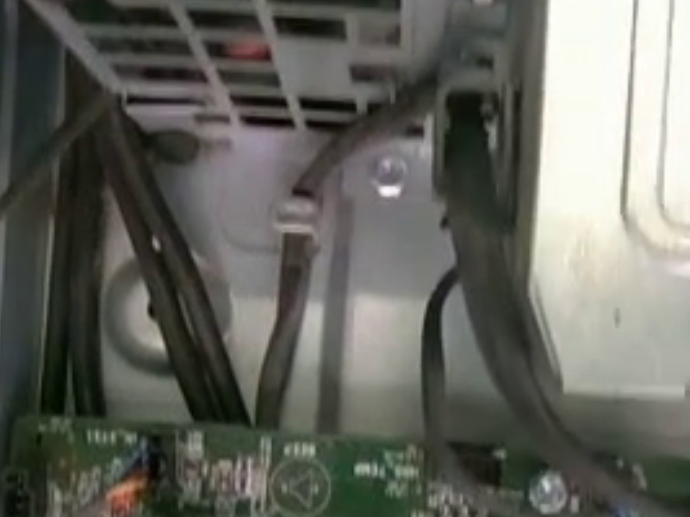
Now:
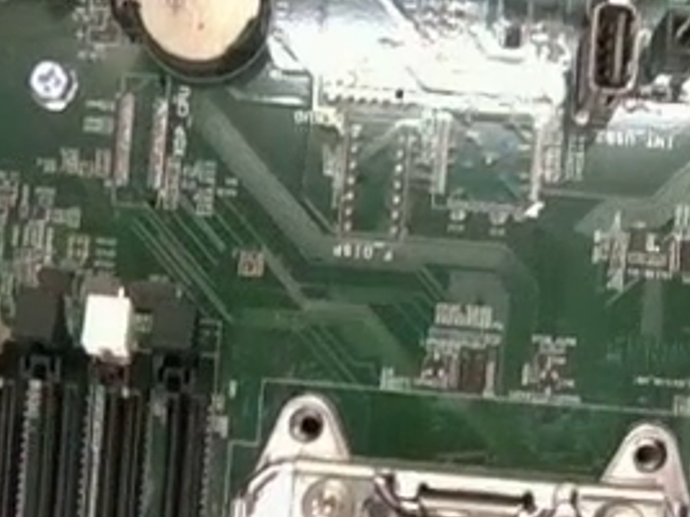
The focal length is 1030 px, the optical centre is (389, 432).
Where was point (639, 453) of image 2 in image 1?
out of view
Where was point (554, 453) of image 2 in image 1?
out of view
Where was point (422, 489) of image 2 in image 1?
out of view
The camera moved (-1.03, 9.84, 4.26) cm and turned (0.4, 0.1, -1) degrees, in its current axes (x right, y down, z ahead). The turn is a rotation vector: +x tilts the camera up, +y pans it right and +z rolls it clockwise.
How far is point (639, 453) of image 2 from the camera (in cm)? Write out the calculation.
Same point in image 1: out of view, so can't triangulate
Estimated depth: about 16.8 cm
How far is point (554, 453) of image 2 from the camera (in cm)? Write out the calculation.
Same point in image 1: out of view, so can't triangulate
Estimated depth: about 16.7 cm
